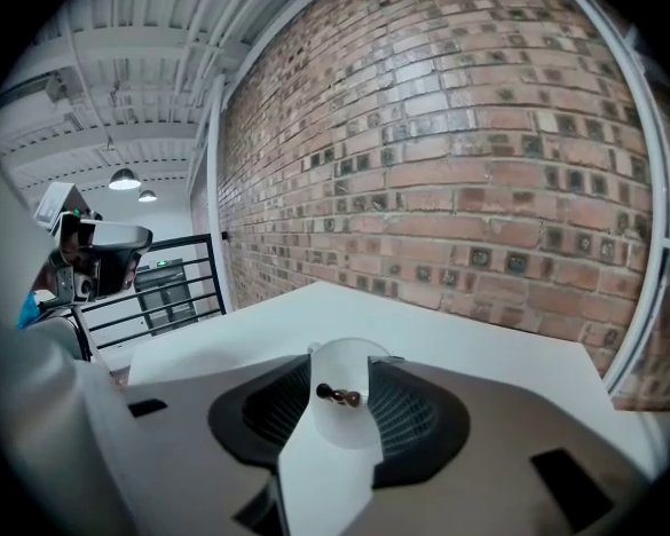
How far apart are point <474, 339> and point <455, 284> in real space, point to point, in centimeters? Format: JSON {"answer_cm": 13.4}
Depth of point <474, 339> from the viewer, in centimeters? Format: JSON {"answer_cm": 27.4}
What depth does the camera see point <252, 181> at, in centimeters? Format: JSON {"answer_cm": 97.3}
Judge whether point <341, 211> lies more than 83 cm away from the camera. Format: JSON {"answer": false}
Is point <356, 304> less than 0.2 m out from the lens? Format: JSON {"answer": false}
